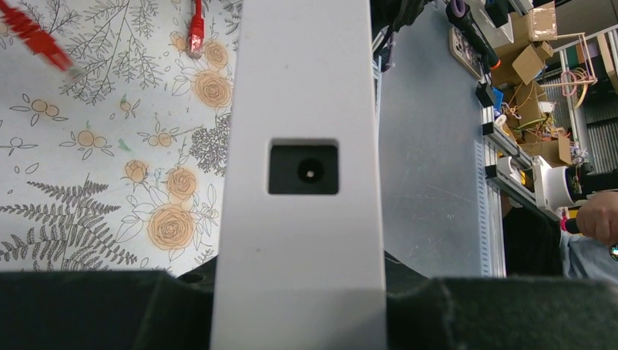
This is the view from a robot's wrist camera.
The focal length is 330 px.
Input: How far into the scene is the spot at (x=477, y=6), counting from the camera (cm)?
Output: 79.6 cm
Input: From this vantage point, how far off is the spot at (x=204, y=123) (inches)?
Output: 13.1 in
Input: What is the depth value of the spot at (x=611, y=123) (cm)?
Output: 320.1 cm
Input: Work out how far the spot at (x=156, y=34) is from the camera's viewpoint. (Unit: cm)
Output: 31.9 cm
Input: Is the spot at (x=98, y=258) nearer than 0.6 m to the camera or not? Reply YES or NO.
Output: YES
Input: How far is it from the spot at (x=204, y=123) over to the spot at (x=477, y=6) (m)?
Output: 0.780 m
